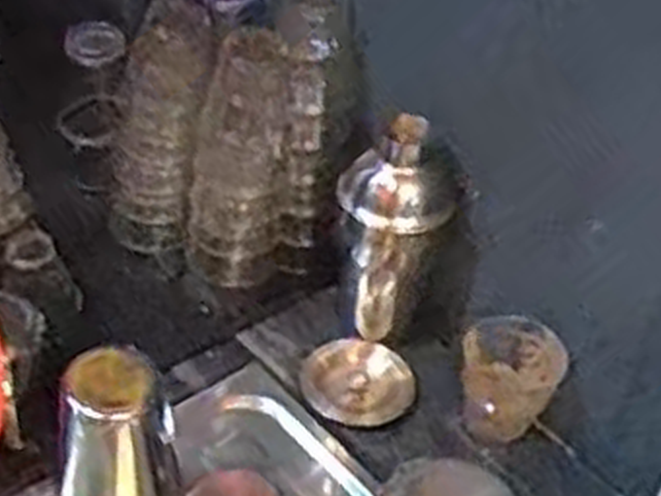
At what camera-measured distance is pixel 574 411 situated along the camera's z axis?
2.775 ft

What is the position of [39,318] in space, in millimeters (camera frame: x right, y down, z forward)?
(-208, 49, 797)

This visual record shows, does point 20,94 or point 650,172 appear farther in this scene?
point 20,94

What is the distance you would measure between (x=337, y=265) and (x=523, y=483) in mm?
237

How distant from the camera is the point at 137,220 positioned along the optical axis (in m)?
0.940

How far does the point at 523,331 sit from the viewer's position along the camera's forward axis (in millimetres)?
871

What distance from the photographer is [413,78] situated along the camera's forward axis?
860 mm

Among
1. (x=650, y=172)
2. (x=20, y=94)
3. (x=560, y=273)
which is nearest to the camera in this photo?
(x=650, y=172)

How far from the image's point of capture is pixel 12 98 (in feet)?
3.309

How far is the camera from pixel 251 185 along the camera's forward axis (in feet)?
2.812

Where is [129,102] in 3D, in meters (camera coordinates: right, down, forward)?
(-0.168, -0.121, 0.950)

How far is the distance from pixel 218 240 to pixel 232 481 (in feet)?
0.948

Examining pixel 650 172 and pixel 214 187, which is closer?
pixel 650 172

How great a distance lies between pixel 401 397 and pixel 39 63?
0.426 metres

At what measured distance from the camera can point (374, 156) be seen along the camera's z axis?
83.1 cm

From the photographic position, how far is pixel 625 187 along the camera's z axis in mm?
790

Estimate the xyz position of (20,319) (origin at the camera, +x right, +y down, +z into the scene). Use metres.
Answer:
(-0.219, 0.050, 0.788)

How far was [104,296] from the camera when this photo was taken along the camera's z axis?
0.953 metres

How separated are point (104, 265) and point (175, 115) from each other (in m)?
0.164

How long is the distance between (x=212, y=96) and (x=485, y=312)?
0.863 feet

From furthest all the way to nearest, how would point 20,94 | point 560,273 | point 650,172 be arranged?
1. point 20,94
2. point 560,273
3. point 650,172

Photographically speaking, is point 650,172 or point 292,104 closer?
point 650,172

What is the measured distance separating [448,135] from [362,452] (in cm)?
25.0
